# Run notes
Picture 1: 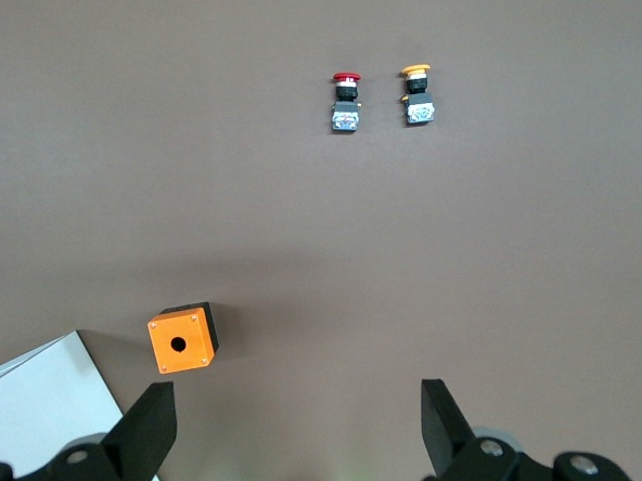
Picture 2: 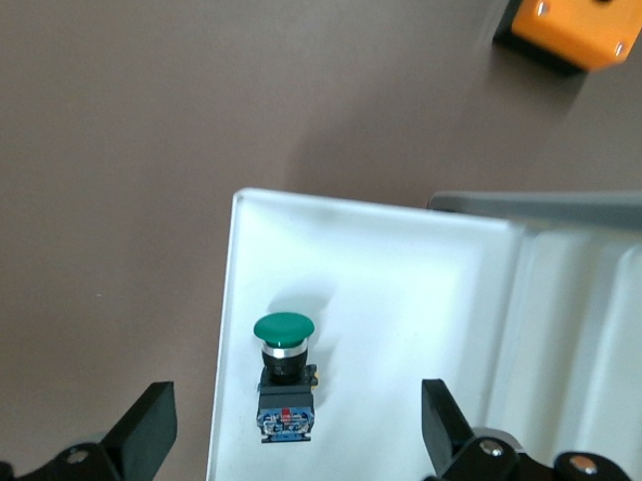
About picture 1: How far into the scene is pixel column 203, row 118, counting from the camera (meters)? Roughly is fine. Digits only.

0.60

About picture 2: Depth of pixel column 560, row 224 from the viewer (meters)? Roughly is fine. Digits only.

0.21

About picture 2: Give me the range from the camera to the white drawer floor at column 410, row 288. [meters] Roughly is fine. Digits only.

0.29

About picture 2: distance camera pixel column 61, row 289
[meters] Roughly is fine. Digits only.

0.36

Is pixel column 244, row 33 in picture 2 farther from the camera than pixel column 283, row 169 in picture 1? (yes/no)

no

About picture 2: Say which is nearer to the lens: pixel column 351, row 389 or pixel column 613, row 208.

pixel column 613, row 208

